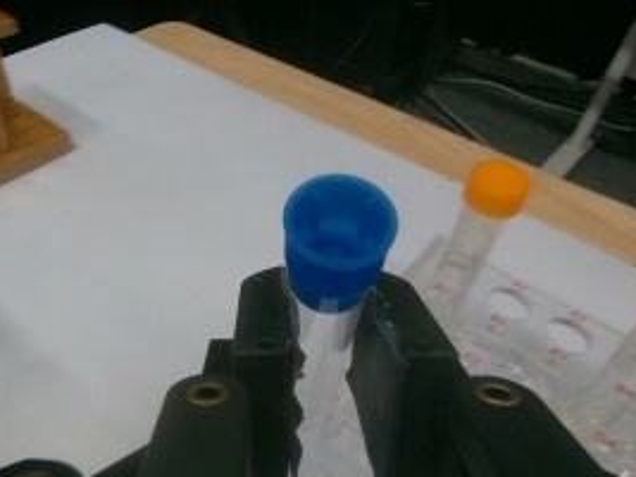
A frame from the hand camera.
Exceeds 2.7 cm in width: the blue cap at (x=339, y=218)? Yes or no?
No.
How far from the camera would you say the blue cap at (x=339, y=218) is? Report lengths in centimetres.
7.1 cm.
